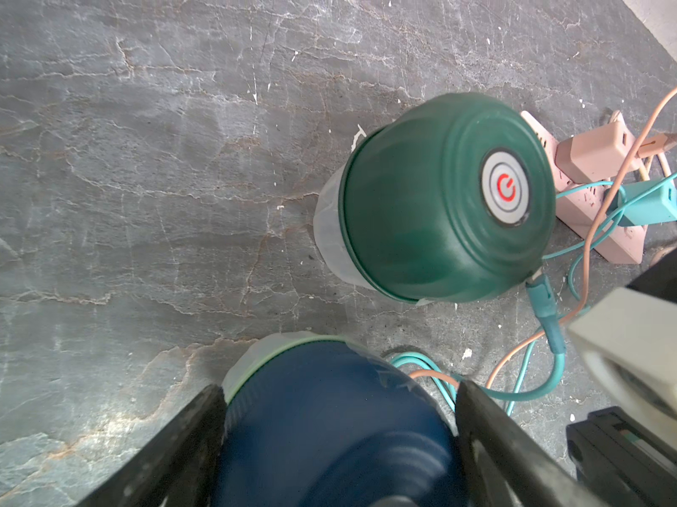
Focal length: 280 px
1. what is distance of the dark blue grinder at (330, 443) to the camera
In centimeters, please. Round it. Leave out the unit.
7
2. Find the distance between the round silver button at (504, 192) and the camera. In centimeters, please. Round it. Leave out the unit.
10
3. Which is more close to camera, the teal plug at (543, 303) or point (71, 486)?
teal plug at (543, 303)
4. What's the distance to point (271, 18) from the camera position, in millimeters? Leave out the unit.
188
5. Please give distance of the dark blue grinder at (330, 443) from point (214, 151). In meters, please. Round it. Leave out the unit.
0.16
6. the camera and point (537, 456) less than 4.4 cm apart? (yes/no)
No.
